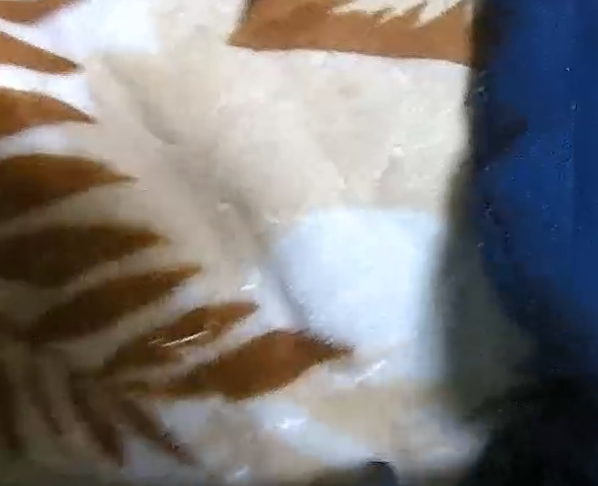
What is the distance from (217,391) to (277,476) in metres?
0.024

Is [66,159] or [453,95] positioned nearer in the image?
[66,159]

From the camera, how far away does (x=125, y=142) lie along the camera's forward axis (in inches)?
4.63

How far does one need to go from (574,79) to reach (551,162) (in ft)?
0.128

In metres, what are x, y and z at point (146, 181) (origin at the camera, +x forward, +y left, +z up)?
(0.117, 0.033, 0.014)

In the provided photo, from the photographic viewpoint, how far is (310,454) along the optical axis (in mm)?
118

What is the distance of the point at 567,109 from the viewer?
13.4cm

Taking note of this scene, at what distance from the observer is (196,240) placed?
0.117 meters

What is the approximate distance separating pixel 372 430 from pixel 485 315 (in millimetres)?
37

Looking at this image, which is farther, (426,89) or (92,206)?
(426,89)

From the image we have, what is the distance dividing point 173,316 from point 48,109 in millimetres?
54

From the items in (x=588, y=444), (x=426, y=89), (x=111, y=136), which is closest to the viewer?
(x=588, y=444)

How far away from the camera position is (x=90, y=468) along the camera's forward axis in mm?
125

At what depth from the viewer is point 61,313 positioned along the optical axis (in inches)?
4.40

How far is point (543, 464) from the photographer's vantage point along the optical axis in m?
0.114

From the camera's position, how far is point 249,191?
121 mm

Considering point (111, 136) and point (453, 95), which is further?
point (453, 95)

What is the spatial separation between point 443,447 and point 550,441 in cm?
2.5

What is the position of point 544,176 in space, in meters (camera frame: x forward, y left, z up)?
(0.119, -0.055, 0.016)

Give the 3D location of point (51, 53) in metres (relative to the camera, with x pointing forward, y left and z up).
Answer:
(0.119, 0.061, 0.045)

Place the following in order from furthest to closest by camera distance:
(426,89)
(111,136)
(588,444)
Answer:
1. (426,89)
2. (111,136)
3. (588,444)

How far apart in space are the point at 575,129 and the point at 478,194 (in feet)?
0.127

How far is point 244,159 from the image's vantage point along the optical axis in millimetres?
123
